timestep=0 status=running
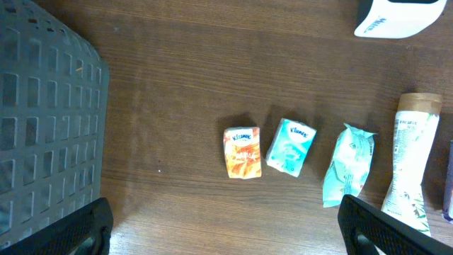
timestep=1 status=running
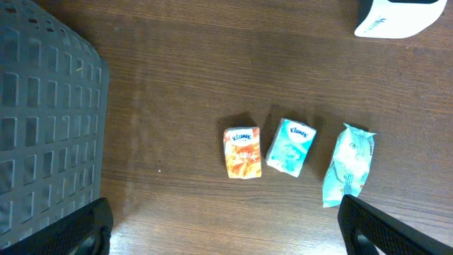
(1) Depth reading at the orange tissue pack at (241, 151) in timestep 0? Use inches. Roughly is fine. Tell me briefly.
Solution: 14 in.
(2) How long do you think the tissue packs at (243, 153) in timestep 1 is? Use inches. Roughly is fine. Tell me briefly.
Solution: 3 in or so.
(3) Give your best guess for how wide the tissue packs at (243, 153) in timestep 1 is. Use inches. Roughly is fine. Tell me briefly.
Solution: Around 2 in across.
